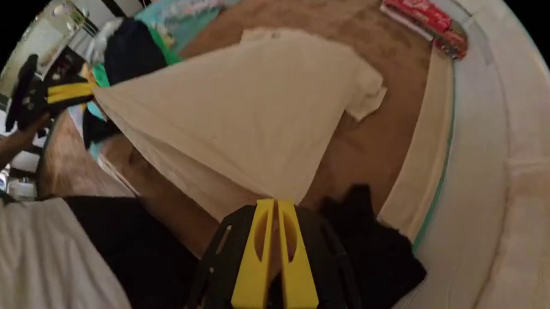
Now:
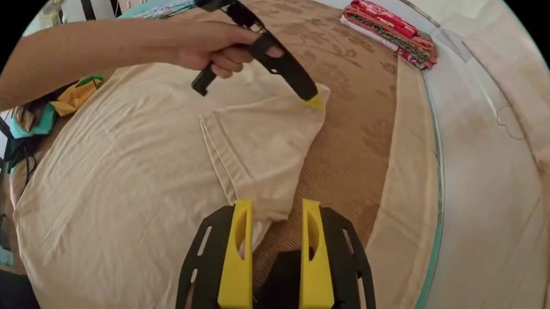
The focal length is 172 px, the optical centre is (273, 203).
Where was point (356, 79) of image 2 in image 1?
[394, 81]
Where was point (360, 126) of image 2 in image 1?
[391, 125]
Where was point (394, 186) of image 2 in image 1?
[407, 167]
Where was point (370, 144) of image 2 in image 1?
[396, 138]
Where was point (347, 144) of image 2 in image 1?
[381, 139]
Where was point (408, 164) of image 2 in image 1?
[421, 152]
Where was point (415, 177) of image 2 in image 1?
[425, 161]
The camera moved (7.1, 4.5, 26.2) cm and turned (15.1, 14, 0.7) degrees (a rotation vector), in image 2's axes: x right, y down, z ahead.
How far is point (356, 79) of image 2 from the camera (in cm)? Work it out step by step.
Match in image 1: (394, 81)
Lens distortion: too large to triangulate
Depth by eye ~ 39.3 cm
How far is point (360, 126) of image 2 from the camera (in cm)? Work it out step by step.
Match in image 1: (391, 125)
Lens distortion: too large to triangulate
Depth by eye ~ 32.8 cm
